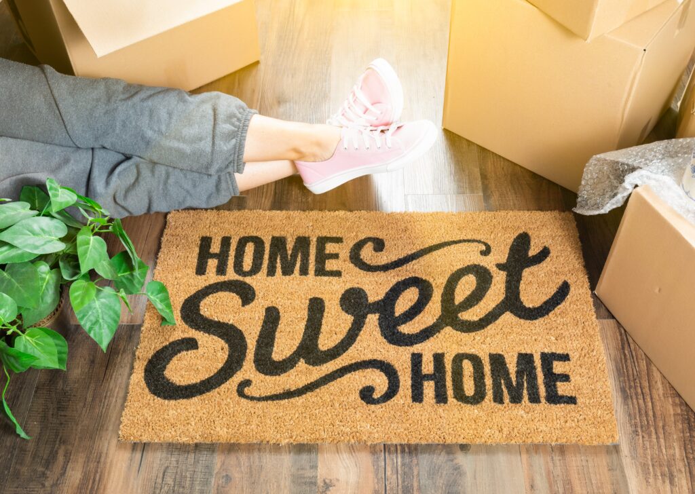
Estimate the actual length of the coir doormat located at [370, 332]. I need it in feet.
2.5
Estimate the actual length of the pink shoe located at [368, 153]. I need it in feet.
0.8
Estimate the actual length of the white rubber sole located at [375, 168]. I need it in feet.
0.8
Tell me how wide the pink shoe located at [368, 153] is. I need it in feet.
0.3
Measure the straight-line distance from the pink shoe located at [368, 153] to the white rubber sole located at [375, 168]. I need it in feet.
0.1
